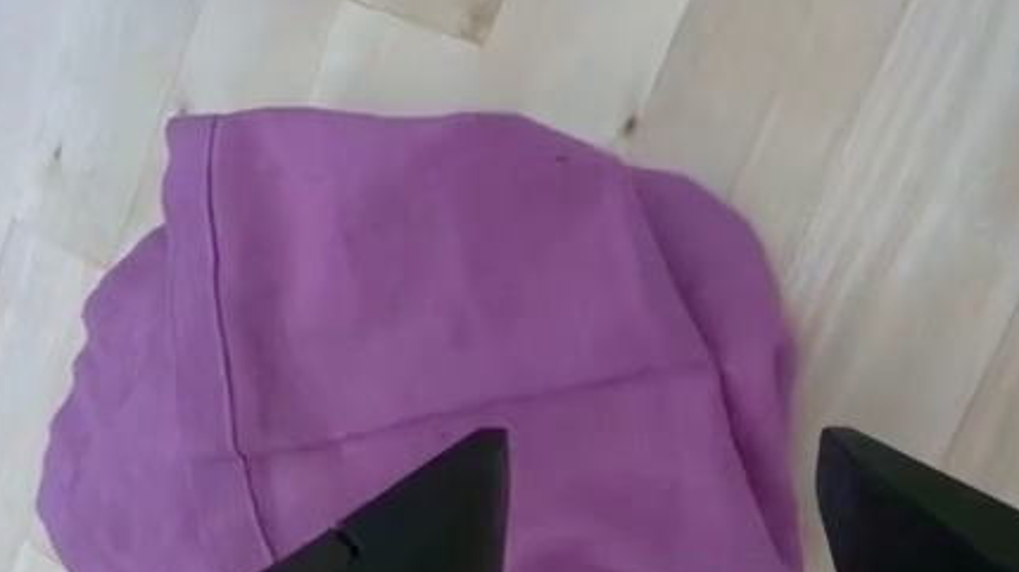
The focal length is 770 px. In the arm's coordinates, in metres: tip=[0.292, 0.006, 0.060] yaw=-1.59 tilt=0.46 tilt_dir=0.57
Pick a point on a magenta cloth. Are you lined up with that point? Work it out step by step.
Magenta cloth: at (412, 281)
Spot straight below the gripper: (716, 433)
Gap right in the picture ≈ -0.064 m
Gap up in the picture ≈ 0.032 m
Picture right, in the arm's axes = (cos(yaw), sin(yaw)) = (cos(-1.59), sin(-1.59)) = (-0.019, -1.000)
Picture up, in the arm's axes = (-sin(yaw), cos(yaw)) = (1.000, -0.019)
Move = gap right × picture right + gap up × picture up = -0.064 × (-0.019, -1.000) + 0.032 × (1.000, -0.019) = (0.033, 0.063) m
New position = tip + move = (0.292, 0.006) + (0.033, 0.063) = (0.325, 0.069) m
Length of the move = √(0.033² + 0.063²) = 0.071 m
Lined up (within 0.02 m)? 0.071 ≥ 0.02, so no
